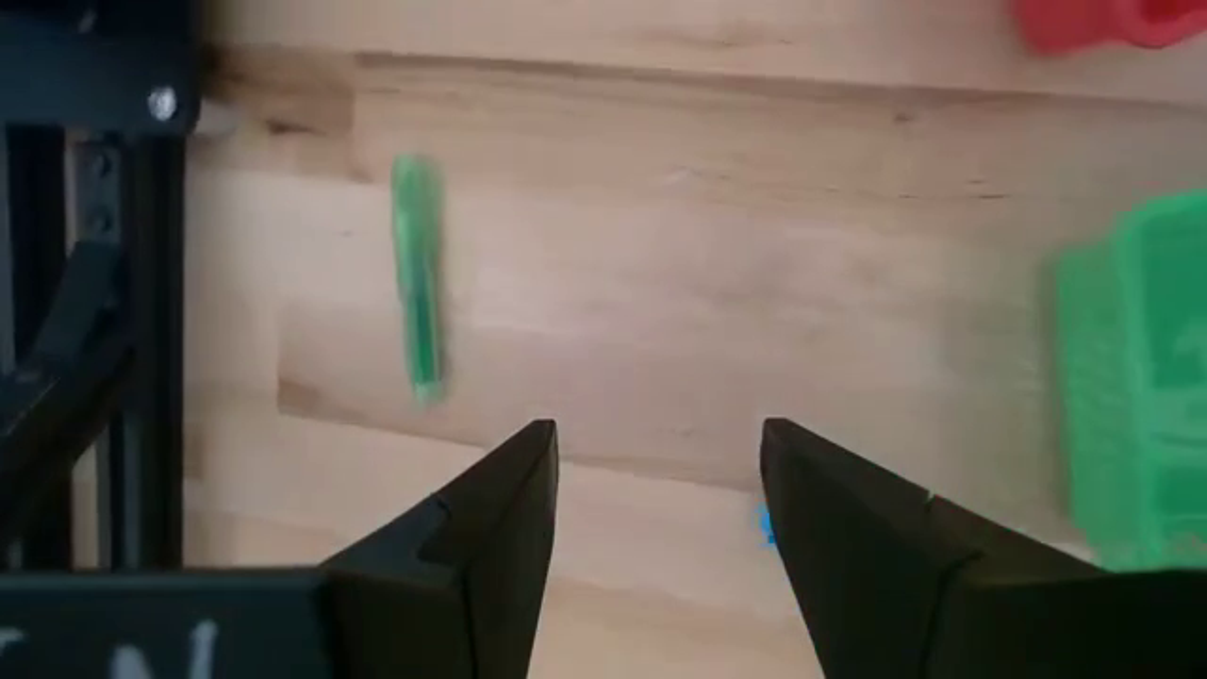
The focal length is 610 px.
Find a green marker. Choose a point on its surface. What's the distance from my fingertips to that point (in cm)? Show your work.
Where the fingertips would meet: pixel (665, 451), depth: about 11.0 cm
Green marker: pixel (417, 178), depth: about 22.2 cm
Forward = object depth - fingertip depth = 22.2 - 11.0 = 11.2 cm
Right of the fingertips: about -8.0 cm
Down from the fingertips: about -8.0 cm
Total distance = sqrt(forward^2 + right^2 + down^2) = sqrt(11.2^2 + (-8.0)^2 + (-8.0)^2) = 15.9 cm
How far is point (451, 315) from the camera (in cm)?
22.8
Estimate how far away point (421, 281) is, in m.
0.227
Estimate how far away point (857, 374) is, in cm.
20.8
